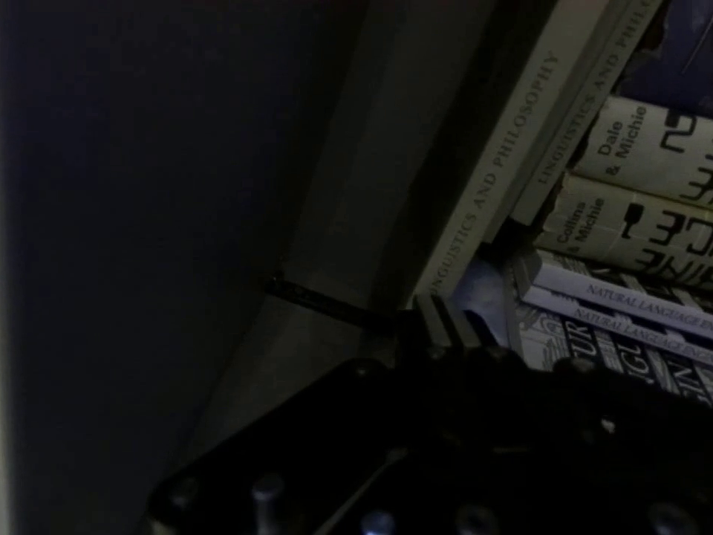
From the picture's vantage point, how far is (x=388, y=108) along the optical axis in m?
0.33

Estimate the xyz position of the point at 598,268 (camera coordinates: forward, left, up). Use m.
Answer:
(0.199, -0.093, 0.000)

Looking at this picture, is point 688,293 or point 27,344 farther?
point 688,293

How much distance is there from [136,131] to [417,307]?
0.325ft

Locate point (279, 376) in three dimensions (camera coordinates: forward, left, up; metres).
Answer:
(0.309, 0.047, -0.066)

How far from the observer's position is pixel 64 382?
0.286ft

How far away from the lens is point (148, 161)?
87mm

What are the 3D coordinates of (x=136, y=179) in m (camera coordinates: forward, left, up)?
(0.085, 0.038, 0.015)

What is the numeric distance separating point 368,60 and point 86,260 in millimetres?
280

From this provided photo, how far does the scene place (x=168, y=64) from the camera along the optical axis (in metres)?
0.08

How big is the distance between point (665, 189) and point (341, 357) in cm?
22.1

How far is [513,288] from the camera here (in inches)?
7.92

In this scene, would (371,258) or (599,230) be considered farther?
(371,258)

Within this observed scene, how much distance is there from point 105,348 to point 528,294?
150 mm

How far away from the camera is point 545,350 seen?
0.18m

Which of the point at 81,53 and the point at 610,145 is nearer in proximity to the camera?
the point at 81,53

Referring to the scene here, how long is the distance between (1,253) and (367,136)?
30.2cm

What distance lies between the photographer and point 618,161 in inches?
6.91

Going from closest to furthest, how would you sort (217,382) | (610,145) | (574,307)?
(610,145)
(574,307)
(217,382)

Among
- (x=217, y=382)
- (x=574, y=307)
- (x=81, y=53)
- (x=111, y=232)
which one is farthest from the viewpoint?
(x=217, y=382)

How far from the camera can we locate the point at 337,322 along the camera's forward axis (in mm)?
370

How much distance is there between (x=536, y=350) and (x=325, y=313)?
0.687ft

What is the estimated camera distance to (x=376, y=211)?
36.7 cm
